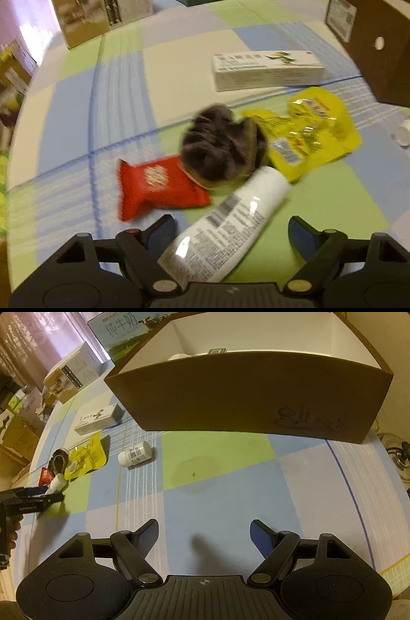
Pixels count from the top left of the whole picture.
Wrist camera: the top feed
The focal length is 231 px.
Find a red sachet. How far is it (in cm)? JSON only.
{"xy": [159, 185], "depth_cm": 15.5}
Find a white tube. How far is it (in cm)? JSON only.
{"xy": [227, 230], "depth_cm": 13.8}
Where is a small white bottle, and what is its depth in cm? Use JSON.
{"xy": [409, 127], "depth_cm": 19.1}
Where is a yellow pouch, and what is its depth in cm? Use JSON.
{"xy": [313, 134], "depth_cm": 19.7}
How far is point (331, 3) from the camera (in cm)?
32.2
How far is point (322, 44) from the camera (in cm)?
31.7
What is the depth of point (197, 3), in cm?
39.2
